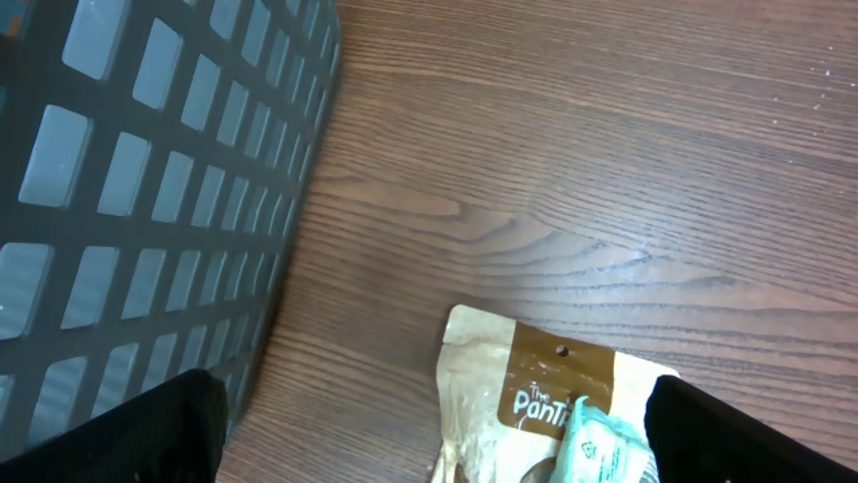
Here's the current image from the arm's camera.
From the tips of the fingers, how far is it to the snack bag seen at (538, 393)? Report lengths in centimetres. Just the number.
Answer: 19.8
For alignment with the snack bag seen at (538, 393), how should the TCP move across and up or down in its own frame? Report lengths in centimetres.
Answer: 6.8 right; 13.1 down
